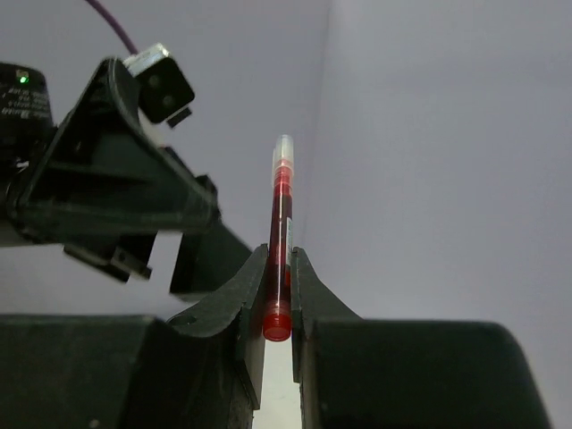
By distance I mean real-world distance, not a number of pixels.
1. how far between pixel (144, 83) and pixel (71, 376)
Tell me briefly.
I get 0.256 meters.
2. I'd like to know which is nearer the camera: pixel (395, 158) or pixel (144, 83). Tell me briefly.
Pixel (144, 83) is nearer the lens.
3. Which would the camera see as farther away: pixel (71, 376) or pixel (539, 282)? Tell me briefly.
That would be pixel (539, 282).
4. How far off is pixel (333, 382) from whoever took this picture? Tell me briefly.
Estimated at 0.033 meters.
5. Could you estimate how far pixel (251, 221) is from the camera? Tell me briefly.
Approximately 0.913 meters.
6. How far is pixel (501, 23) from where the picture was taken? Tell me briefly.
Roughly 0.591 meters.
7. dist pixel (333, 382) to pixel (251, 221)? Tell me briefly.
They're about 0.888 meters apart.
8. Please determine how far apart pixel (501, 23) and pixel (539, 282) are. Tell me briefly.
Somewhere around 0.441 meters.
